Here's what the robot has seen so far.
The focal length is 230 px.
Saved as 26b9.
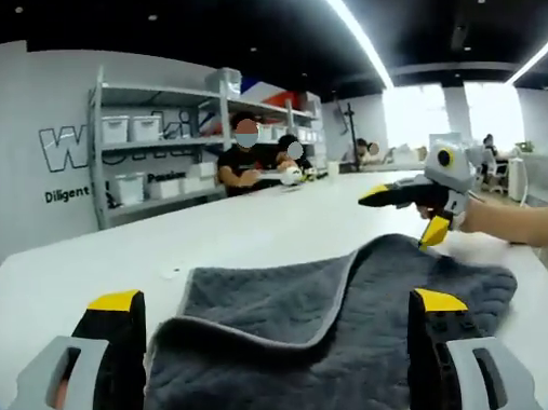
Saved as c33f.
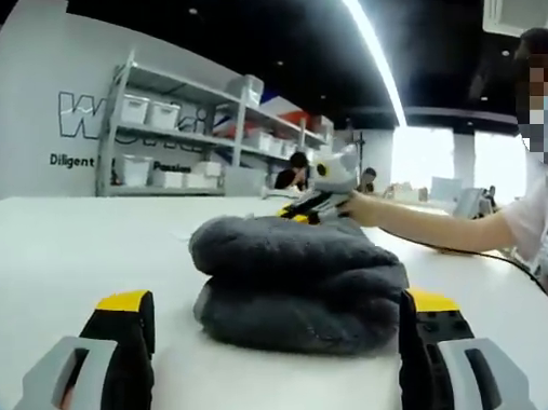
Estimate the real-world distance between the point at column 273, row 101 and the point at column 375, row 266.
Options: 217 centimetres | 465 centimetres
465 centimetres

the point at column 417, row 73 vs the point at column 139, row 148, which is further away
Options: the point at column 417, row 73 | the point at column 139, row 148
the point at column 417, row 73

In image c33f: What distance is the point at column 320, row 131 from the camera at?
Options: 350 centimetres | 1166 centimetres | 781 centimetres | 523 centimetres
523 centimetres

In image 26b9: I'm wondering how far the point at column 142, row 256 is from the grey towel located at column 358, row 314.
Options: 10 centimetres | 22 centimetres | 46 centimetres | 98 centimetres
46 centimetres

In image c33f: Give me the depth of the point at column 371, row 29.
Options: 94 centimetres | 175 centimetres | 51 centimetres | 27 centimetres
175 centimetres

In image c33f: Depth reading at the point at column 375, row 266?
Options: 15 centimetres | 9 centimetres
15 centimetres

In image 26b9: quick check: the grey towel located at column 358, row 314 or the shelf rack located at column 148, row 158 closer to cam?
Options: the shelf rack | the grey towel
the grey towel

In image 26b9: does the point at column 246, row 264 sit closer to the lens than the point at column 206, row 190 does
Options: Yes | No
Yes

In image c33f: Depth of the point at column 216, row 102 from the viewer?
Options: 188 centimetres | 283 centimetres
283 centimetres

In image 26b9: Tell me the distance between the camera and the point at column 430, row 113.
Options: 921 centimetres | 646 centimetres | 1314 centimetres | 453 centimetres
453 centimetres

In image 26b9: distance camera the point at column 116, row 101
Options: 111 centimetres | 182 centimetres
182 centimetres

